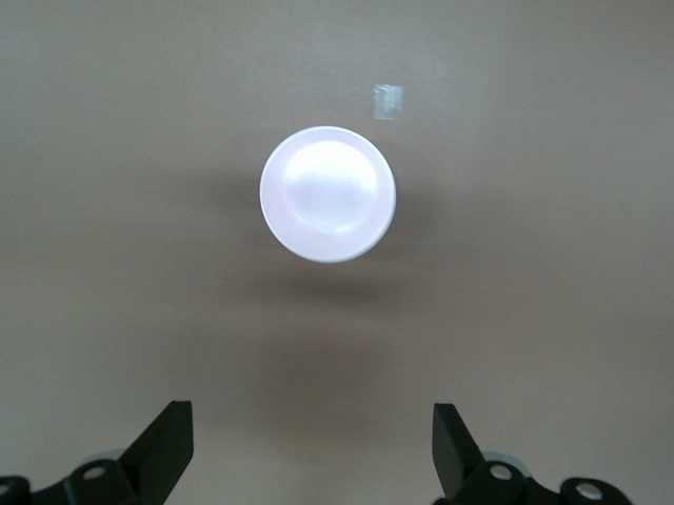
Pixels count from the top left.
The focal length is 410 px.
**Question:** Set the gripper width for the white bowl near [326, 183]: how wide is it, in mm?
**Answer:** about 127 millimetres

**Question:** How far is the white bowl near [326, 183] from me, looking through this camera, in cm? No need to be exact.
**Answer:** about 40 centimetres

